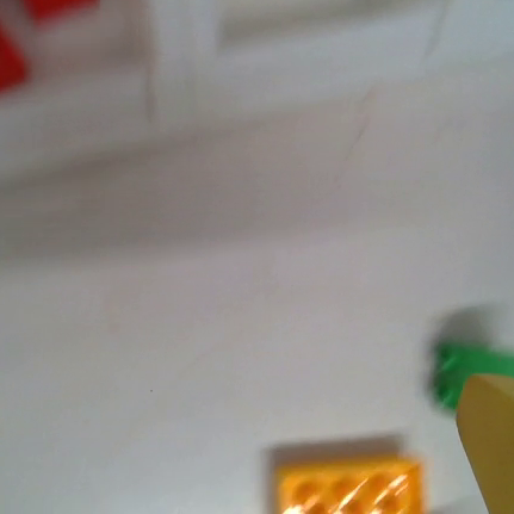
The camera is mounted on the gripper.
Q1. Could you work out how far sideways the hand must move to line up with the orange brick at pixel 348,484?
A1. 2.1 in to the right

Q2. Please tell me the depth of the orange brick at pixel 348,484 as seen from the camera.
A2. 7.6 in

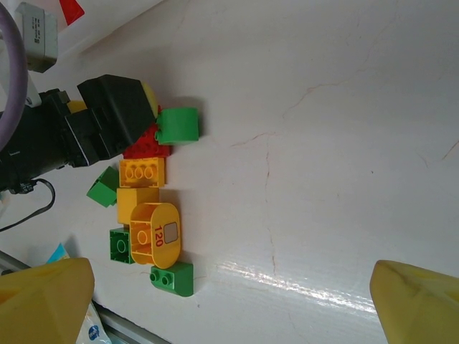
Q3. Could you work out how far sideways the hand must move to line up with the orange brick?
A3. 3.8 in to the left

Q4. Please tell me the depth of the orange brick as seen from the camera.
A4. 12.1 in

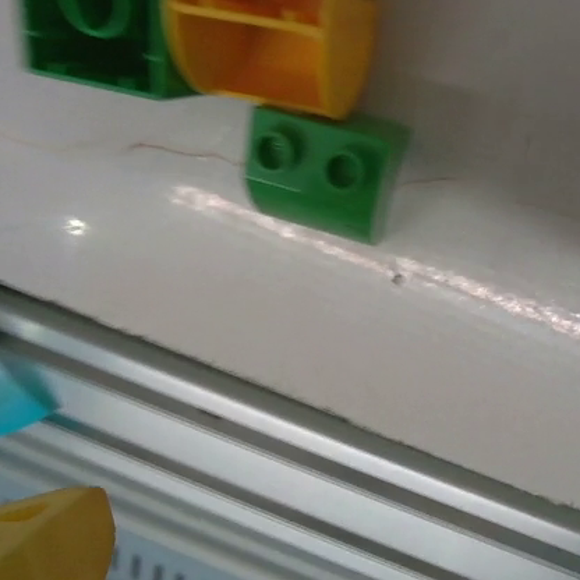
Q5. Could you work out how far sideways the hand must move to line up with the small green two-stud brick at pixel 326,172?
A5. 0.3 in to the left

Q6. Please tell me the depth of the small green two-stud brick at pixel 326,172 as seen from the camera.
A6. 4.6 in

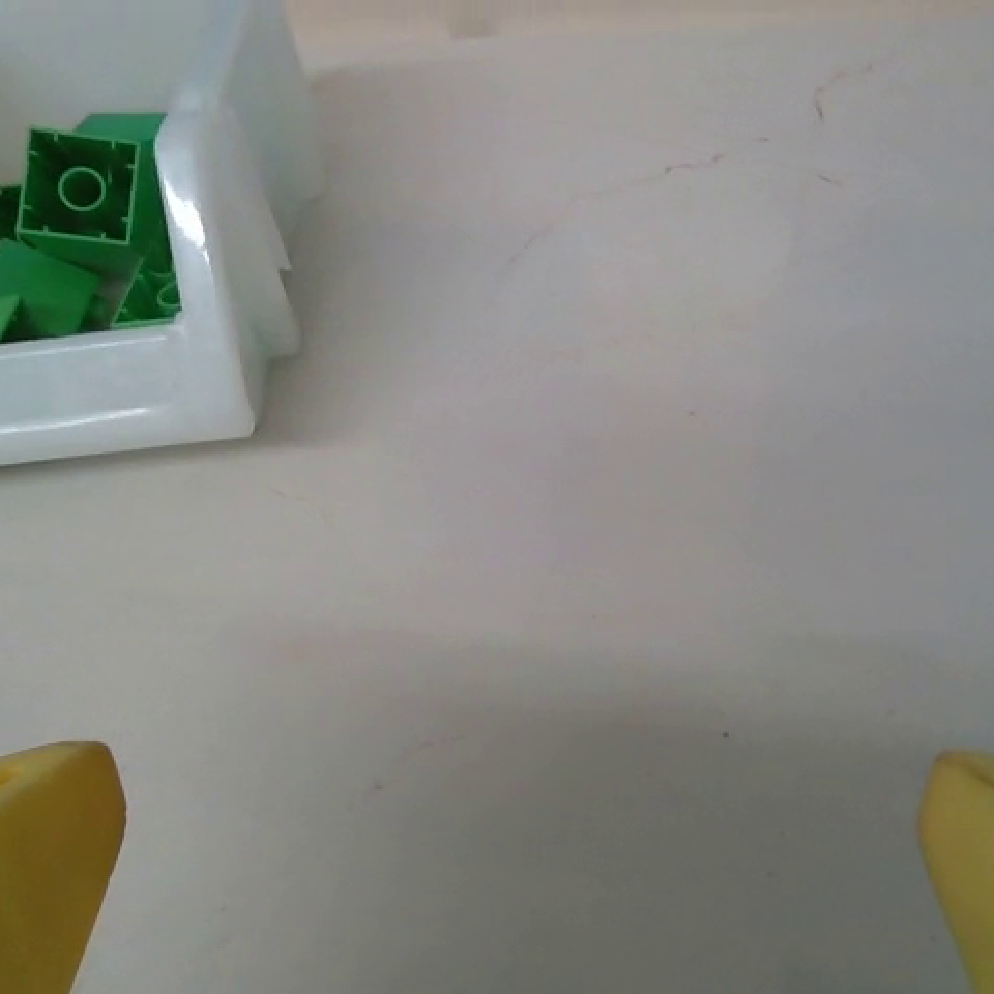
Q7. Could you work out how far sideways the hand must move to line up with the green legos at pixel 71,197?
A7. 5.5 in to the left

Q8. Please tell me the depth of the white tray at pixel 50,398 as seen from the camera.
A8. 8.0 in

